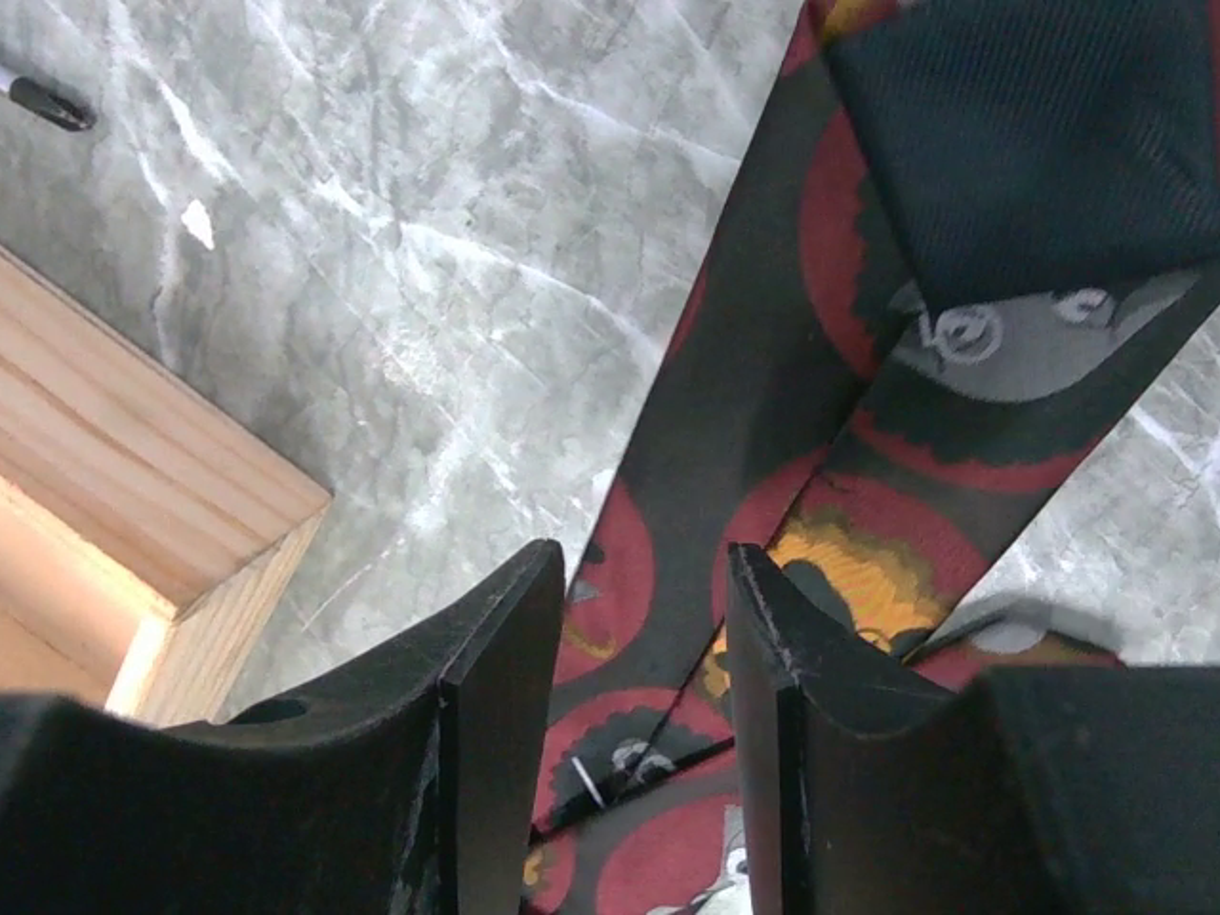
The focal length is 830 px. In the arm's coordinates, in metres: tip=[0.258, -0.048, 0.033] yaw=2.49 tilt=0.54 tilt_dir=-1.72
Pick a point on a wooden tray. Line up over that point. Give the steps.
Wooden tray: at (84, 525)
Going straight down, the gripper lands at: (681, 497)
Error right in the image ~ -0.103 m
Error up in the image ~ 0.003 m
Image right, in the arm's axes = (cos(yaw), sin(yaw)) = (cos(2.49), sin(2.49)) = (-0.795, 0.606)
Image up, in the arm's axes = (-sin(yaw), cos(yaw)) = (-0.606, -0.795)
Move = error right * image right + error up * image up = -0.103 * (-0.795, 0.606) + 0.003 * (-0.606, -0.795) = (0.080, -0.065) m
Goal = tip + move = (0.258, -0.048) + (0.080, -0.065) = (0.338, -0.113) m
Distance to move = sqrt(0.080**2 + (-0.065)**2) = 0.103 m
Lined up before the move (within 0.02 m)? 0.103 >= 0.02, so no
